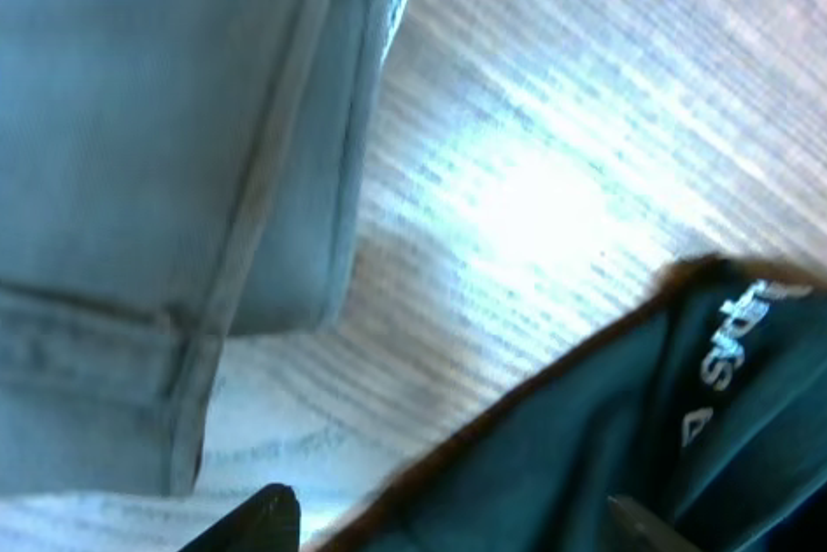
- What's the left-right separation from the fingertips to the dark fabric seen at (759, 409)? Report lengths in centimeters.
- Right: 6.9 cm
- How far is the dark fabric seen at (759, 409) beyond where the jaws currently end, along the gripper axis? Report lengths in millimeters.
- 32 mm
